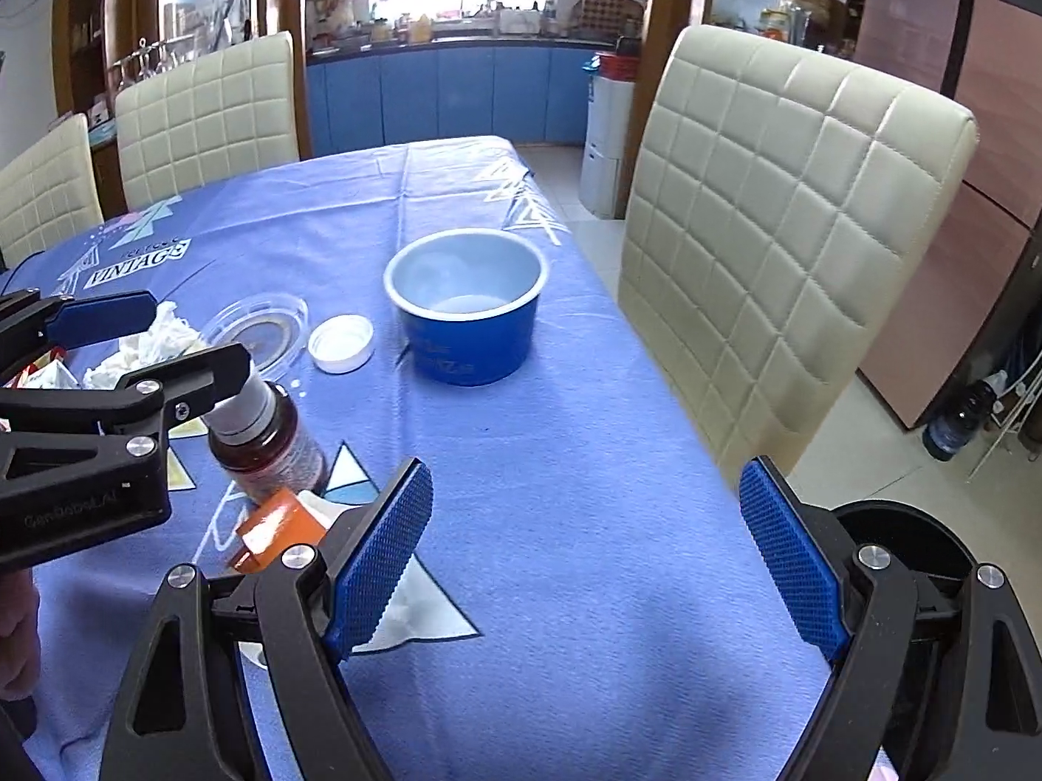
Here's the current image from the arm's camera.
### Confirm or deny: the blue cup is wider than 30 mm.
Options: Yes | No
Yes

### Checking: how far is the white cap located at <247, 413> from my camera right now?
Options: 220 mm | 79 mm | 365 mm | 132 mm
132 mm

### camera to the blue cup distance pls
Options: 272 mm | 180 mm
272 mm

